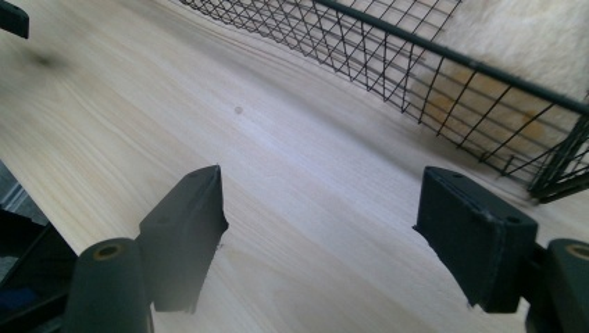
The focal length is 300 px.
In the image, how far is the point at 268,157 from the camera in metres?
0.201

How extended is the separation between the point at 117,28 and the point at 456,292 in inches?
13.50

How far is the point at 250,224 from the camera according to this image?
0.189 metres

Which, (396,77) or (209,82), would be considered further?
(209,82)

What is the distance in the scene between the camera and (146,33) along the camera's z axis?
271 millimetres

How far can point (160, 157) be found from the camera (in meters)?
0.223

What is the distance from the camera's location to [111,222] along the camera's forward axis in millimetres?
215

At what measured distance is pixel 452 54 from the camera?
0.107 metres

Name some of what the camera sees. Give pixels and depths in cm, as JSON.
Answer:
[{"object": "roll", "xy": [513, 42], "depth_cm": 11.7}]

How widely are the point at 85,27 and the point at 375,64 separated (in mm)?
287

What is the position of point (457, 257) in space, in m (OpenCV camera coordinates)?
(0.044, 0.025, 0.081)

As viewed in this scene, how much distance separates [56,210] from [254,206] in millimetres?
163

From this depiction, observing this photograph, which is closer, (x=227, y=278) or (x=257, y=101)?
(x=227, y=278)

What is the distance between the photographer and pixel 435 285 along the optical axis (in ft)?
0.507

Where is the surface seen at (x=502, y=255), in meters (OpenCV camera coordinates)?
(0.046, 0.020, 0.066)

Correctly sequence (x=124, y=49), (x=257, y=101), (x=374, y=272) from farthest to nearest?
(x=124, y=49)
(x=257, y=101)
(x=374, y=272)

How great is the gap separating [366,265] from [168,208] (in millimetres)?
124

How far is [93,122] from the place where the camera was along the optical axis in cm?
25.2
